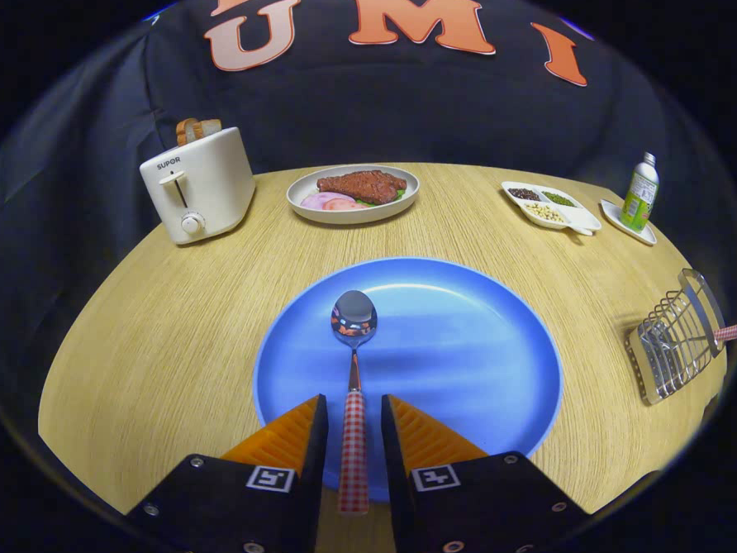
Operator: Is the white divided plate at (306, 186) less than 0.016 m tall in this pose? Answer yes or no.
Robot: no
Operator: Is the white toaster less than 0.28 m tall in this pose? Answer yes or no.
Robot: yes
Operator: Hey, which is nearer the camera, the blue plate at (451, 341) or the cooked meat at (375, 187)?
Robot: the blue plate
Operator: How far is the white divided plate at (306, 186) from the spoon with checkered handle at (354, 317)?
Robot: 0.330 m
